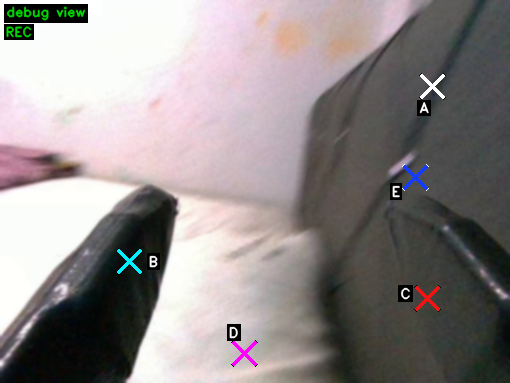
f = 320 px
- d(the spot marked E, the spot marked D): 206 millimetres
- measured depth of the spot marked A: 249 millimetres
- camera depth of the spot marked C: 82 millimetres
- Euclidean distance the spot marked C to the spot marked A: 219 millimetres
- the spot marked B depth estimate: 67 millimetres
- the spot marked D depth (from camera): 287 millimetres
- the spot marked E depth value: 251 millimetres
